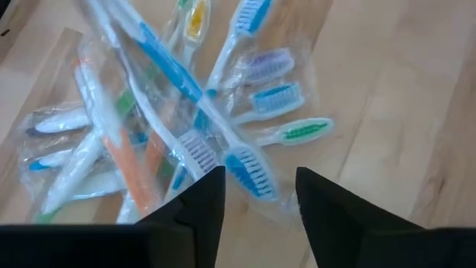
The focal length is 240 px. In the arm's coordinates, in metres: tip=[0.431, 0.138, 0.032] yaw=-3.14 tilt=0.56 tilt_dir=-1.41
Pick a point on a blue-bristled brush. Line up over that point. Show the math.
Blue-bristled brush: at (245, 173)
Where the gripper would land: (262, 177)
Offset right in the image ≈ -0.009 m
Offset up in the image ≈ 0.002 m
Image right, in the arm's axes = (cos(yaw), sin(yaw)) = (cos(-3.14), sin(-3.14)) = (-1.000, -0.002)
Image up, in the arm's axes = (-sin(yaw), cos(yaw)) = (0.002, -1.000)
Move = offset right × image right + offset up × image up = -0.009 × (-1.000, -0.002) + 0.002 × (0.002, -1.000) = (0.009, -0.002) m
Target = tip + move = (0.431, 0.138) + (0.009, -0.002) = (0.440, 0.136) m
Length of the move = √(0.009² + (-0.002)²) = 0.009 m
Lined up before moving (within 0.02 m)? 0.009 < 0.02, so yes
